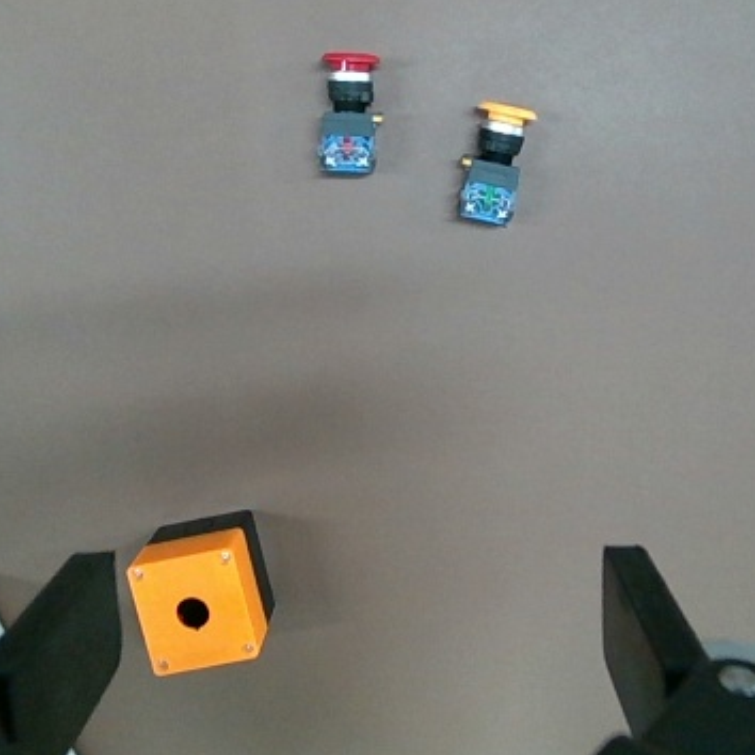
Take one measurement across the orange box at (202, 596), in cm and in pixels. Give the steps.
Actual span ≈ 9.6 cm
Edges: (185, 524), (219, 665)
Apparent span = √((219 - 185)² + (665 - 524)²) = 145 px
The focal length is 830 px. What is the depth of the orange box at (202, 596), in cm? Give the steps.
Distance from the camera = focal length × actual span / apparent span = 830 × 9.6 / 145 = 55.0 cm
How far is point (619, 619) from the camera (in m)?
0.139
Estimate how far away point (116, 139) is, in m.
0.563
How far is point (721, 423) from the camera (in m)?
0.580
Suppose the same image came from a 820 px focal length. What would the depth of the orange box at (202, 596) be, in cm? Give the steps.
Distance from the camera = focal length × actual span / apparent span = 820 × 9.6 / 145 = 54.3 cm
